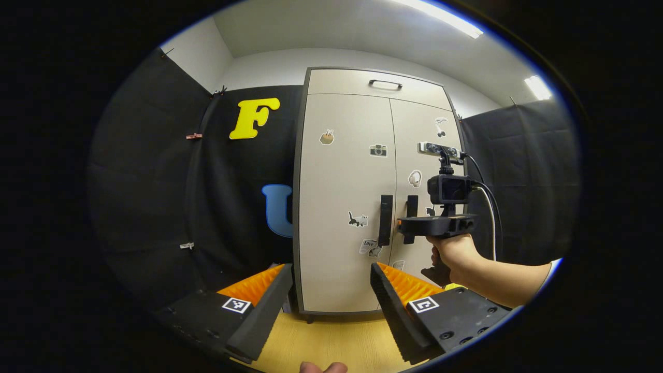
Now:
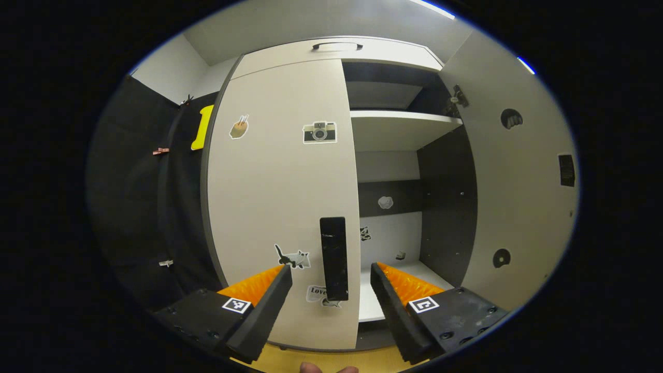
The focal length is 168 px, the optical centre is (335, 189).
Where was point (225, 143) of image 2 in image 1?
[316, 147]
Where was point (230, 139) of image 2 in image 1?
[320, 144]
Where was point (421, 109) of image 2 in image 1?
hidden
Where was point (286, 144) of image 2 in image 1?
[359, 154]
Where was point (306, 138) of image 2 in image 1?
[371, 152]
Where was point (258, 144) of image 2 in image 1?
[342, 151]
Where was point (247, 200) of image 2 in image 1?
[333, 184]
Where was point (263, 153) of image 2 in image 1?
[346, 157]
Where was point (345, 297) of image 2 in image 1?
[387, 242]
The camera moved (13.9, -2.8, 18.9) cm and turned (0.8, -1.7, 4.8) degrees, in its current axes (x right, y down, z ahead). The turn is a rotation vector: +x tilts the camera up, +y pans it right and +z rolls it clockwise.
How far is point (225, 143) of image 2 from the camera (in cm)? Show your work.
Same point in image 1: (316, 147)
Lens distortion: too large to triangulate
Depth by eye: about 23.0 cm
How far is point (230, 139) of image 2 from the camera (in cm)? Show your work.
Same point in image 1: (320, 144)
Lens distortion: too large to triangulate
Depth by eye: about 23.1 cm
